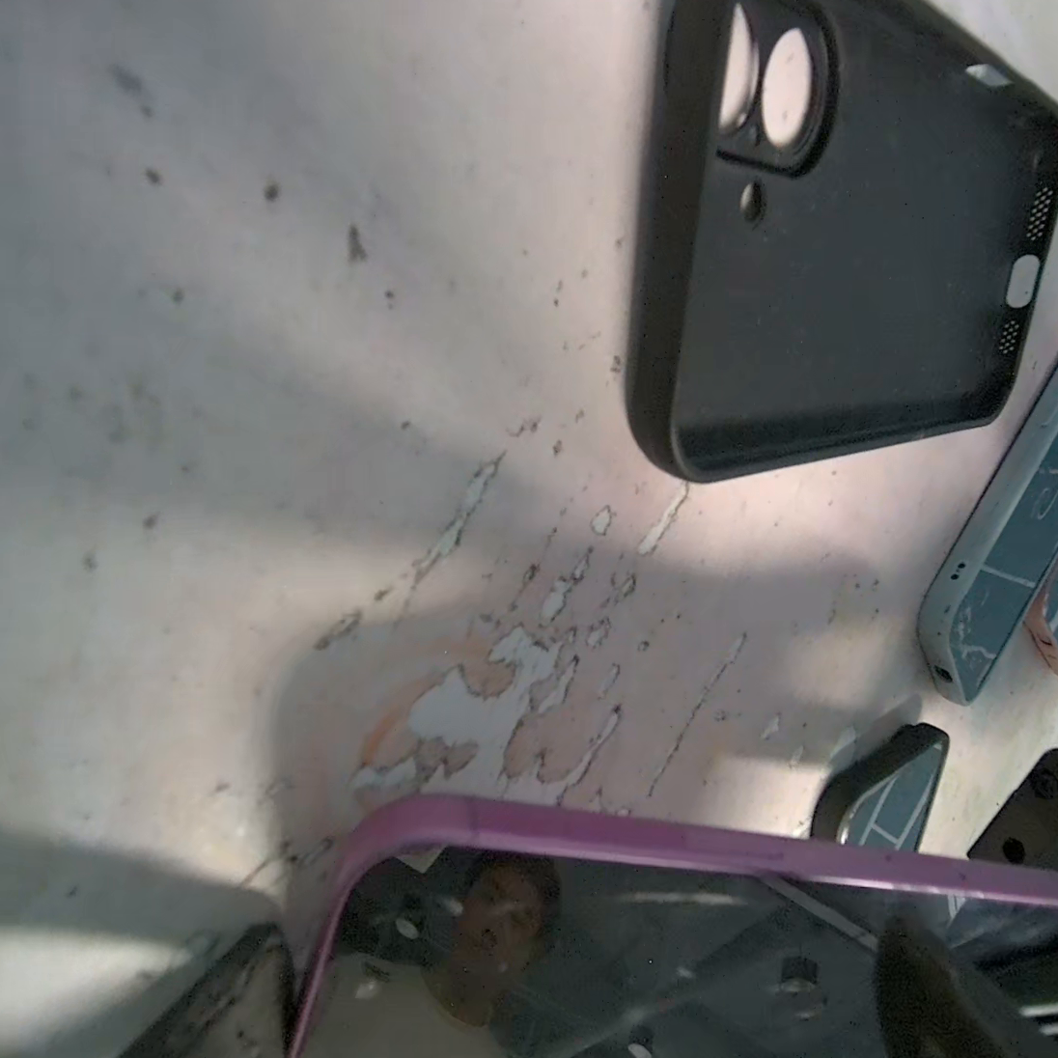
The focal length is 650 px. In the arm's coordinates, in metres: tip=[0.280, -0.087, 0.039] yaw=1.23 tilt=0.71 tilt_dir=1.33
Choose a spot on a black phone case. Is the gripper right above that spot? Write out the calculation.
Black phone case: pixel (833, 332)
Spot straight below the gripper: (464, 829)
Offset right in the image ≈ 0.093 m
Offset up in the image ≈ 0.074 m
Image right, in the arm's axes = (cos(yaw), sin(yaw)) = (cos(1.23), sin(1.23)) = (0.334, 0.942)
Image up, in the arm's axes = (-sin(yaw), cos(yaw)) = (-0.942, 0.334)
Move = offset right × image right + offset up × image up = 0.093 × (0.334, 0.942) + 0.074 × (-0.942, 0.334) = (-0.039, 0.112) m
Target = tip + move = (0.280, -0.087) + (-0.039, 0.112) = (0.241, 0.025) m
Distance to move = √((-0.039)² + 0.112²) = 0.119 m
Lined up (within 0.02 m)? 0.119 ≥ 0.02, so no
